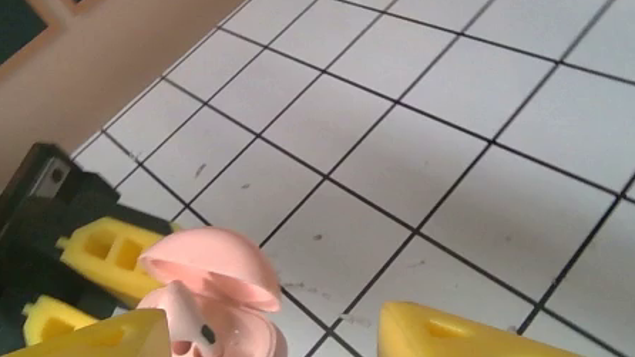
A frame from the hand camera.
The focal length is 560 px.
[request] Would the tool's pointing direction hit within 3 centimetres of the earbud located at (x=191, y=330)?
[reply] No.
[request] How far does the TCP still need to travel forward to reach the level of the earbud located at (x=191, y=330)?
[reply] 1.8 inches.
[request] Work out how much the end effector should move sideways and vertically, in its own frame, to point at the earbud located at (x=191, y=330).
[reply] 0.8 inches left, then 1.8 inches down.
